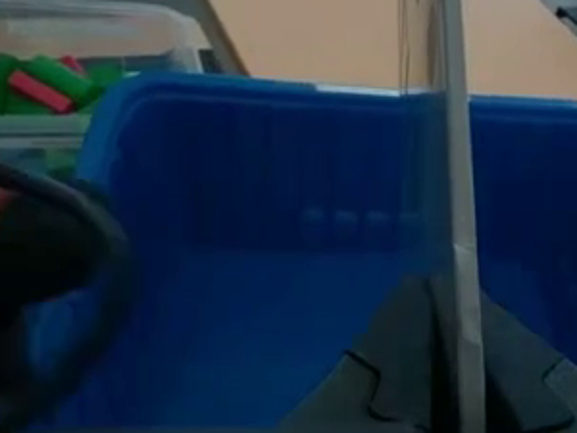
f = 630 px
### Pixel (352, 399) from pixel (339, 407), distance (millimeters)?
approx. 2 mm

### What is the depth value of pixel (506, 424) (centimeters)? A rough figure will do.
approx. 6 cm

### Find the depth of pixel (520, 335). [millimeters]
approx. 76 mm

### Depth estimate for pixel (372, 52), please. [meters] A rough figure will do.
approx. 1.00 m

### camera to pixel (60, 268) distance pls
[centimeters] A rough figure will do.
approx. 27 cm

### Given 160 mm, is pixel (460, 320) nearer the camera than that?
yes

